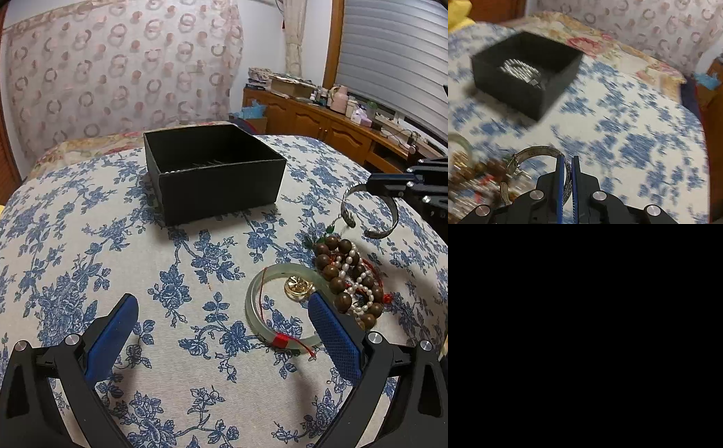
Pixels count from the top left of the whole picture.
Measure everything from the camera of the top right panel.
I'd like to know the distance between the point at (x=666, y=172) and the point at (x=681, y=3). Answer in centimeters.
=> I get 201.5 centimeters.
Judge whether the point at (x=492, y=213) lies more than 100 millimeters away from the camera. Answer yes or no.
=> No
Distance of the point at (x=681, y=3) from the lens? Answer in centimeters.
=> 142.8 centimeters or so.
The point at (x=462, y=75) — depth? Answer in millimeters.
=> Close to 240 millimeters.
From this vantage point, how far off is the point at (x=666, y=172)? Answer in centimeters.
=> Around 22.4 centimeters.
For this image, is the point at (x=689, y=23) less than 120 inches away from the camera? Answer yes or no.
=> Yes
